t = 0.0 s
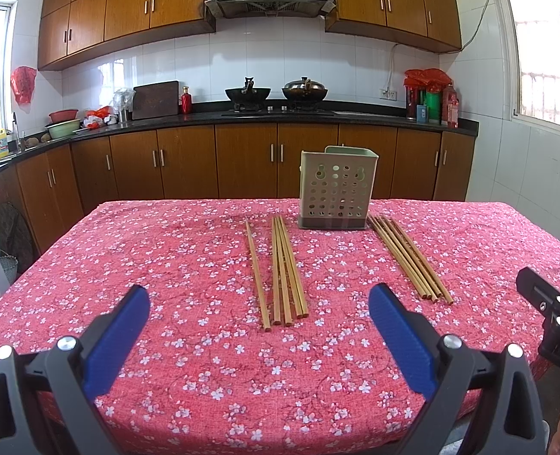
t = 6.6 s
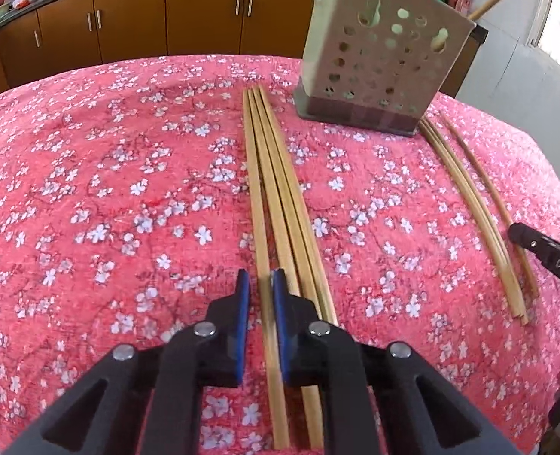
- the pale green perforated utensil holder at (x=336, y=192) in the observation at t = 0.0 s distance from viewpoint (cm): 45.2
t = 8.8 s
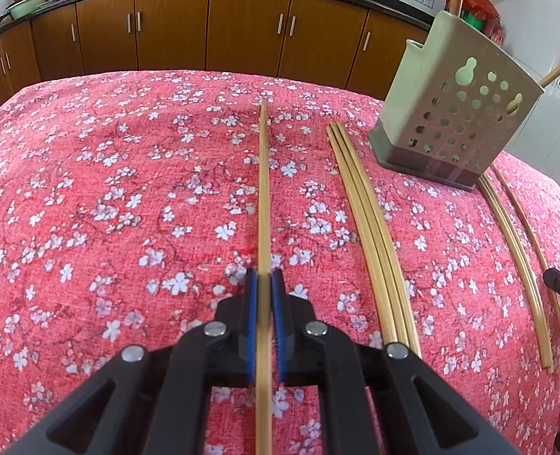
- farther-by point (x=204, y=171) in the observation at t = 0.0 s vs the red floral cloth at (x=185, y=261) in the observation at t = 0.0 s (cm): 122.2
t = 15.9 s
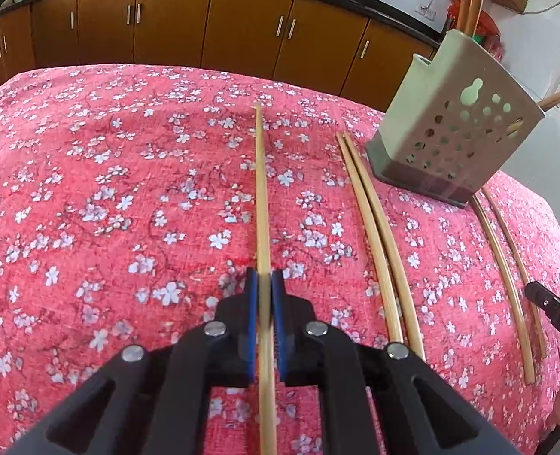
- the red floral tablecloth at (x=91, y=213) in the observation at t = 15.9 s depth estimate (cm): 12.1
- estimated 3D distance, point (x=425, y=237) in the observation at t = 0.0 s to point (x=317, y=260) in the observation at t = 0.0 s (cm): 23.8
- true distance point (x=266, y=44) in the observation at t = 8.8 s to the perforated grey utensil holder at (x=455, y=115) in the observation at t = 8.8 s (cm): 122.4
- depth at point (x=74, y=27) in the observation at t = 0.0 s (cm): 114.2
